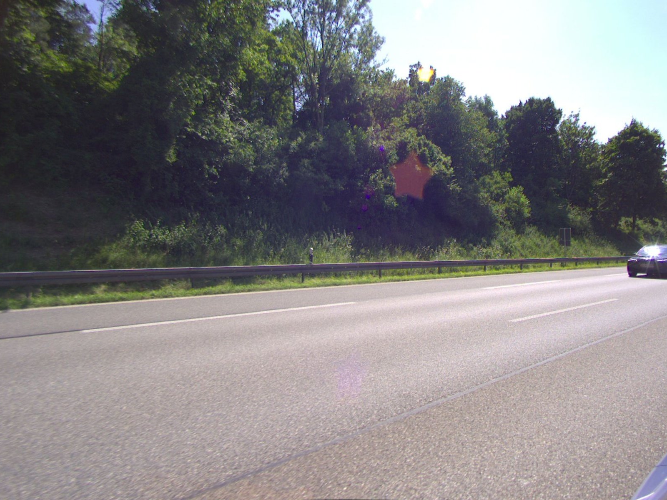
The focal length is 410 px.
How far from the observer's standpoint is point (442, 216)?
3279cm

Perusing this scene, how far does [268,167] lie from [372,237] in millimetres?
7163

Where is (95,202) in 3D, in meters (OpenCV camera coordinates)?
(-9.58, -1.86, 17.09)

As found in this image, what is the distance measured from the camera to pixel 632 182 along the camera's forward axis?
4690cm

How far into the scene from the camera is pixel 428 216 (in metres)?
30.6

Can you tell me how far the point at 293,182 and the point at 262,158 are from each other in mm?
2322

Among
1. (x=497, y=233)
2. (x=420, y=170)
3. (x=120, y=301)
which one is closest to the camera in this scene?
(x=120, y=301)

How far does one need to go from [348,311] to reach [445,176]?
20.7 meters

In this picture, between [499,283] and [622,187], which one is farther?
[622,187]

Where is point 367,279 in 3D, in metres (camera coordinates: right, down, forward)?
(1.34, 1.12, 16.30)

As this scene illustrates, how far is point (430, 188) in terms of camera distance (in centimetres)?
3045

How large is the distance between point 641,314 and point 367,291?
7018 mm

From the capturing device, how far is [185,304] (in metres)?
10.2

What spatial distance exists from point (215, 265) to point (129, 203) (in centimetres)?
467

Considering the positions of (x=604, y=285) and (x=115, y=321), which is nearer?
(x=115, y=321)

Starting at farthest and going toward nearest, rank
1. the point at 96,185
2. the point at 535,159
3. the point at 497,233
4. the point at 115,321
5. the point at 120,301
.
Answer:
1. the point at 535,159
2. the point at 497,233
3. the point at 96,185
4. the point at 120,301
5. the point at 115,321

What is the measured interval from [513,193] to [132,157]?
32836 mm

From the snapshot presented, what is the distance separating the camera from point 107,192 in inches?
710

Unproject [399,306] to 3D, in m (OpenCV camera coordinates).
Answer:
(1.58, 1.31, 9.86)

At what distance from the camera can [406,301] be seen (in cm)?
1082

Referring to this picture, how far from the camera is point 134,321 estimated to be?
26.4 feet

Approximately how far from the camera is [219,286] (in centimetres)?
1277

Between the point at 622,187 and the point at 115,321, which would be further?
the point at 622,187
